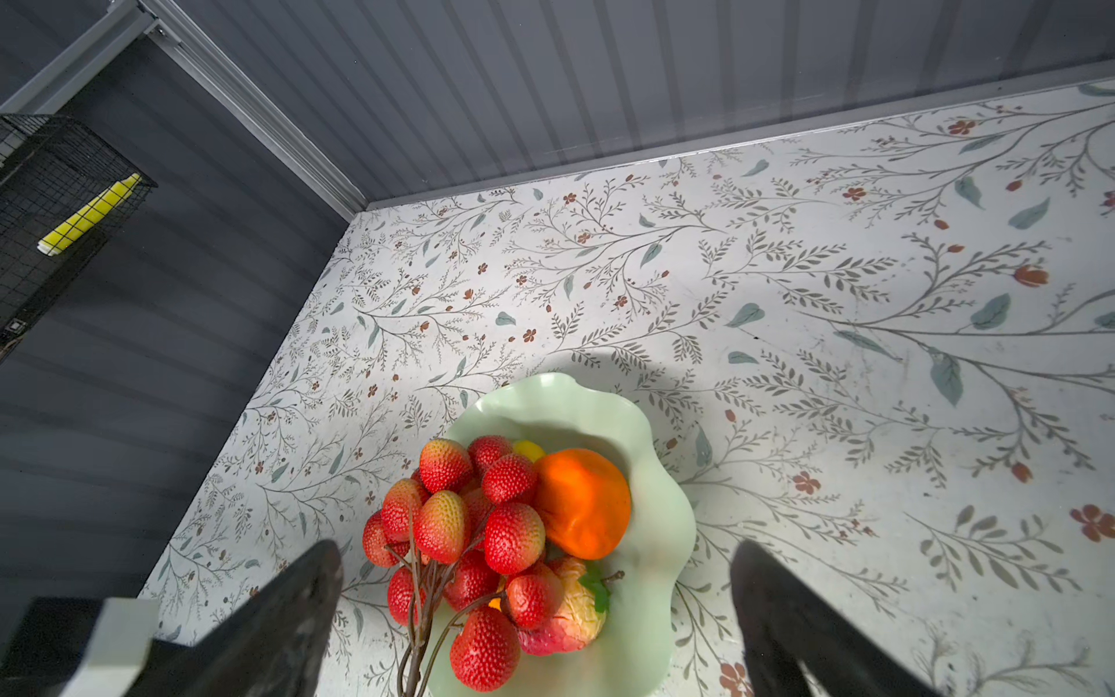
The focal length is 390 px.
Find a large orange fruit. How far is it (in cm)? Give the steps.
Position in the image: (582, 499)
Endpoints: (534, 501), (630, 506)
Size in the image = √((630 − 534)² + (506 − 501)²) = 96 px
Actual size ≈ 6.9 cm
Distance from the camera = focal length × actual size / size in the image = 390 × 6.9 / 96 = 28.0 cm
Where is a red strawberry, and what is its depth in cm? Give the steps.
Position in the image: (485, 647)
Endpoints: (459, 635), (515, 667)
Size in the image = √((515 − 459)² + (667 − 635)²) = 64 px
Actual size ≈ 3.6 cm
Distance from the camera = focal length × actual size / size in the image = 390 × 3.6 / 64 = 21.9 cm
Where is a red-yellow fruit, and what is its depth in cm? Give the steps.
Position in the image: (443, 460)
Endpoints: (419, 467), (471, 462)
Size in the image = √((471 − 419)² + (467 − 462)²) = 52 px
Actual size ≈ 3.6 cm
Distance from the camera = focal length × actual size / size in the image = 390 × 3.6 / 52 = 27.0 cm
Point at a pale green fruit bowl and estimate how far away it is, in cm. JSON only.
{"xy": [543, 410], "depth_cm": 34.7}
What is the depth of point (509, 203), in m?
0.57
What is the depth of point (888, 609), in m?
0.23
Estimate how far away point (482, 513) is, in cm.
26.3
